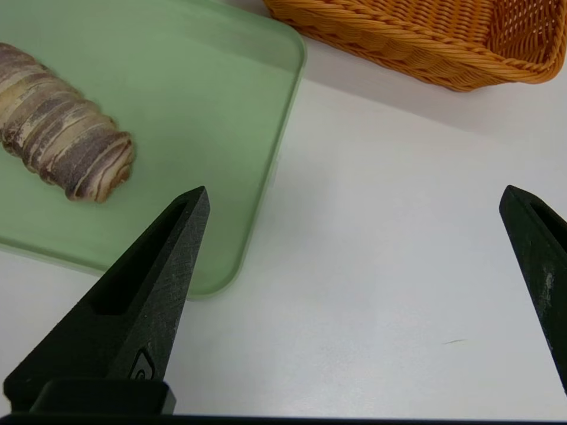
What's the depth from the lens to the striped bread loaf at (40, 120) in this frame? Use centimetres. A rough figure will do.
30 centimetres
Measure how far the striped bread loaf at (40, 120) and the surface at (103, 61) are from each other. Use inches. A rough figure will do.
4 inches
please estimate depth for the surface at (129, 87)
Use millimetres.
357 millimetres
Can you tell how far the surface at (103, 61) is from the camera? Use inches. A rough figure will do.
14 inches
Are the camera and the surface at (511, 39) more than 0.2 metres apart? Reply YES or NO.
YES
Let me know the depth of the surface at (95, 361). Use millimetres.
65 millimetres
